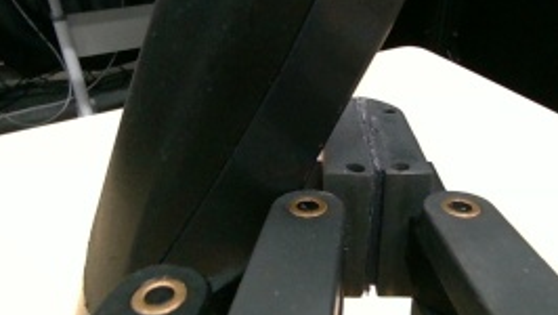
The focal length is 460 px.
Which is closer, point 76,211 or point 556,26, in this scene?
point 76,211

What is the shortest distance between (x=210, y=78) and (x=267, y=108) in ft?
0.035

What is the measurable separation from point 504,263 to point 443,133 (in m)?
0.393

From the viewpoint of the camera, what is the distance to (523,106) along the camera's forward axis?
46.9 centimetres

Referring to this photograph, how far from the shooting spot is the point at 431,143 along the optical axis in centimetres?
41.3

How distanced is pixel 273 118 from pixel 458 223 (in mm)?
35

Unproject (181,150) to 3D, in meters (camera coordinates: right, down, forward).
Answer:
(-0.017, -0.001, 0.085)

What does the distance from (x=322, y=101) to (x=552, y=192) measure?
0.345 m

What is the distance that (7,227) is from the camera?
1.132 ft

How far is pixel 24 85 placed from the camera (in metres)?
1.898

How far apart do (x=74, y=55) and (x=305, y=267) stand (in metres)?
1.668

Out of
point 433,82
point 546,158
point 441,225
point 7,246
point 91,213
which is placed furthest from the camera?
point 433,82

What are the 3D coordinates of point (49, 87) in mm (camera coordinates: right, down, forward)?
(-898, -280, 1885)

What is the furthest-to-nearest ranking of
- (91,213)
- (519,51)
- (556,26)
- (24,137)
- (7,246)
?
1. (519,51)
2. (556,26)
3. (24,137)
4. (91,213)
5. (7,246)

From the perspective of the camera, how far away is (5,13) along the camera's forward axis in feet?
5.740

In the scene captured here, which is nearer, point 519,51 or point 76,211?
point 76,211

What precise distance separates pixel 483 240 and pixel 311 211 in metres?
0.027

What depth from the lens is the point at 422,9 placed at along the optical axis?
1324 mm

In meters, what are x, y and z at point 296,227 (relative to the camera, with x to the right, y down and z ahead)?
(0.003, 0.011, 0.070)

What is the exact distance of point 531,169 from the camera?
1.233 feet

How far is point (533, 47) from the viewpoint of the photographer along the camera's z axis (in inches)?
42.02

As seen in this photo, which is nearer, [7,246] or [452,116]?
[7,246]

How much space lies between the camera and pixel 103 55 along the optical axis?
1848 mm
